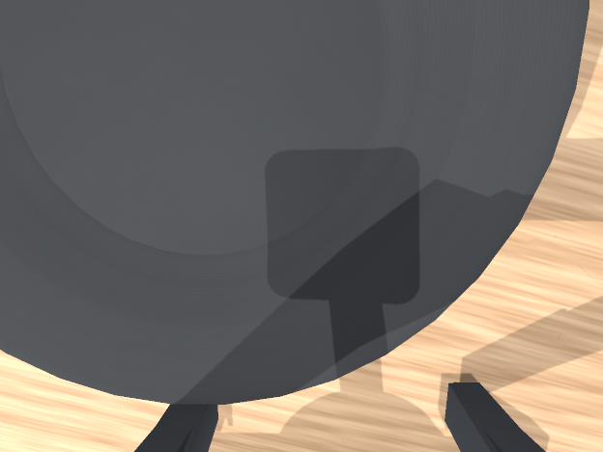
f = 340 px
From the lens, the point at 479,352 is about 12 cm away.
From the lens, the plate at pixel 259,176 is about 11 cm away.
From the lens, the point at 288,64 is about 10 cm away.
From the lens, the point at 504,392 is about 13 cm away.
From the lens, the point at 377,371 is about 13 cm away.
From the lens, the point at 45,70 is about 10 cm away.
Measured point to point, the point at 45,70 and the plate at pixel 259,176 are 7 cm apart.
